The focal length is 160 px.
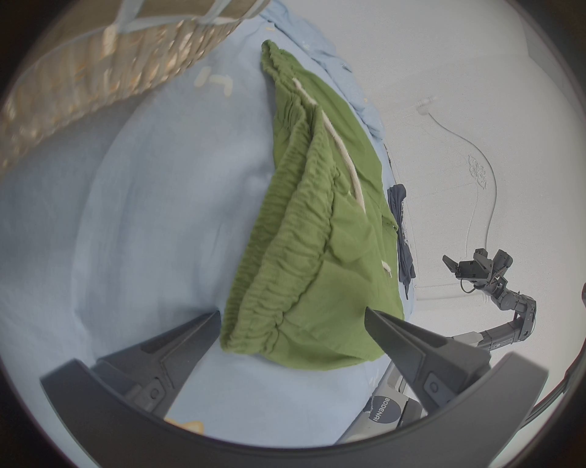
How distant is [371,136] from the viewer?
652 mm

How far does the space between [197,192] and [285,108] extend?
101mm

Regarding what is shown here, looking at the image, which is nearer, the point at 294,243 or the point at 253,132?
the point at 294,243

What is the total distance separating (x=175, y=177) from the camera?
0.232 ft

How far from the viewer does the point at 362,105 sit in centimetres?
53.9

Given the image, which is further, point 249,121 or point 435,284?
point 435,284

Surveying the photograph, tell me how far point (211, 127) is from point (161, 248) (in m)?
0.09

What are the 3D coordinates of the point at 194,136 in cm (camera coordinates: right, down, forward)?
(-6.2, -6.2, 8.0)

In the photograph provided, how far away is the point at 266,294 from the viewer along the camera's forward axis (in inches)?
2.81

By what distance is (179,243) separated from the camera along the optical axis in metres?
0.07

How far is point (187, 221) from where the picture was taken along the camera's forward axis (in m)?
0.07

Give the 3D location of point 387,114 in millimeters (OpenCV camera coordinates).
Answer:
(793, -1008, 1004)

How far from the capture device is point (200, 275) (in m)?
0.07

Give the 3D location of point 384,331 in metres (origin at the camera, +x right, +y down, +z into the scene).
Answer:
(0.049, 0.052, 0.069)

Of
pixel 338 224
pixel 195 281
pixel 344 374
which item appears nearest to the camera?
pixel 195 281

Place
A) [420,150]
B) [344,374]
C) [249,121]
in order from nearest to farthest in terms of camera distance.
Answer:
[249,121] → [344,374] → [420,150]

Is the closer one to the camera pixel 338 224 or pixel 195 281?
pixel 195 281

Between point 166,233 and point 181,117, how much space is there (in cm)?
7.4

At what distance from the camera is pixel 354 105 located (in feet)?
1.76

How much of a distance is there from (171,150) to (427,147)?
132.1cm

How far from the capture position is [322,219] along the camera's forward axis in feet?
0.28

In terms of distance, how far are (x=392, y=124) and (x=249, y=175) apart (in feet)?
4.77

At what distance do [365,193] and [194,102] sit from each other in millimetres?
219
